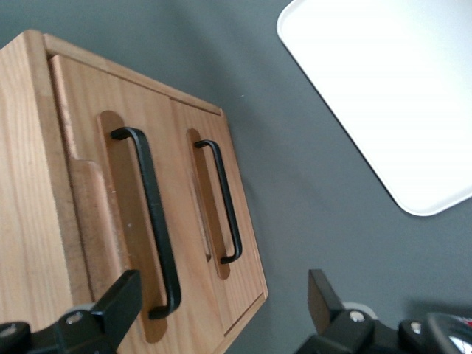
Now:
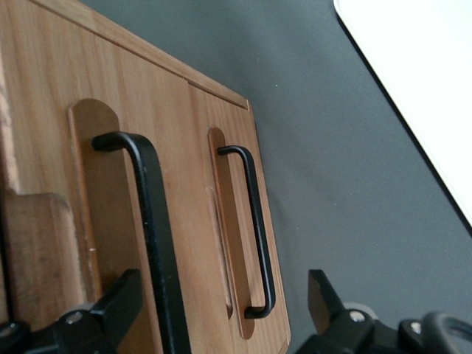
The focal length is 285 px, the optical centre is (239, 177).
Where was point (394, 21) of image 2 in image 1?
[321, 43]
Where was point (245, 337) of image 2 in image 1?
[222, 277]
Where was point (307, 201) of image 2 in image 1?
[272, 183]
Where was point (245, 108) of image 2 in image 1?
[219, 115]
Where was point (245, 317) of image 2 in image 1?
[222, 263]
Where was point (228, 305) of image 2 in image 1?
[207, 254]
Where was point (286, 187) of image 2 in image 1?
[255, 174]
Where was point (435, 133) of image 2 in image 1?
[357, 122]
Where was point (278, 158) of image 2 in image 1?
[248, 152]
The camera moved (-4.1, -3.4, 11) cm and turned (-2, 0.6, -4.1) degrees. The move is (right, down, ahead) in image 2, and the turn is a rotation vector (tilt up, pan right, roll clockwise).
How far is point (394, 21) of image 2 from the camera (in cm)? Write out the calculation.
Same point in image 1: (321, 43)
Lens distortion: small
Corrected for the turn = (321, 43) rotated by (2, -0.6, 4.1) degrees = (329, 37)
Parallax in x = 329 − 394 = -65 px
Pixels from centre = 329 − 239 = 90 px
Depth = (focal length × move right − pixels from centre × move ahead) ÷ parallax = (285 × (-4.1) − 90 × 11) ÷ (-65) = (-1168.5 − 990) ÷ (-65) = -2158.5 ÷ (-65) = 33.2 cm
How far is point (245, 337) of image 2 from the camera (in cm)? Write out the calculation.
Same point in image 1: (222, 277)
Lens distortion: small
Corrected for the turn = (222, 277) rotated by (2, -0.6, 4.1) degrees = (213, 264)
Parallax in y = 264 − 337 = -73 px
Pixels from centre = 264 − 177 = 87 px
Depth = (focal length × move down − pixels from centre × move ahead) ÷ parallax = (285 × (-3.4) − 87 × 11) ÷ (-73) = (-969 − 957) ÷ (-73) = -1926 ÷ (-73) = 26.4 cm
